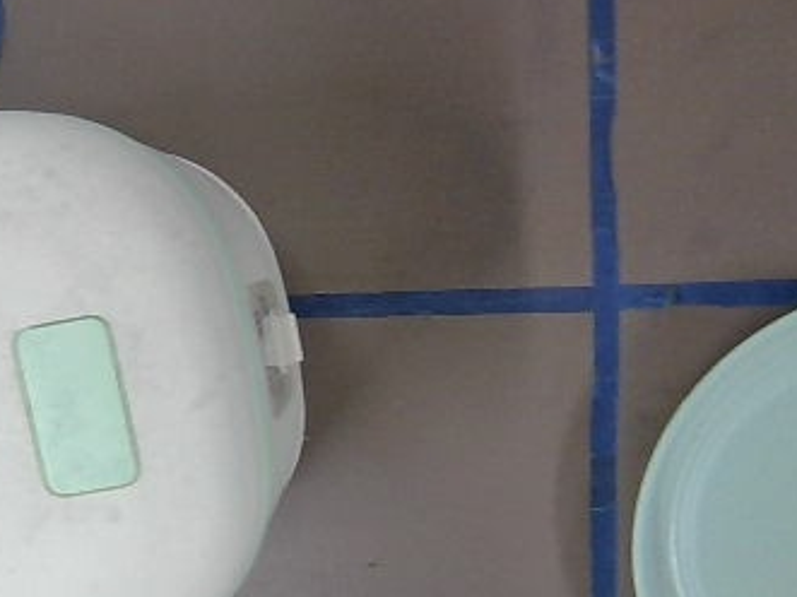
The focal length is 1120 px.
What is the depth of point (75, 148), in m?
0.292
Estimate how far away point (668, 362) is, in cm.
44.2
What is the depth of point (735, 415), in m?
0.426
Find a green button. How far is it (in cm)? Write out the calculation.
Pixel: (80, 422)
Edge pixels: (60, 323), (94, 488)
Size in pixels = √((94 − 60)² + (488 − 323)²) = 168 px
Real size ≈ 4.4 cm
Depth = focal length × real size / size in pixels = 1120 × 4.4 / 168 = 29.3 cm
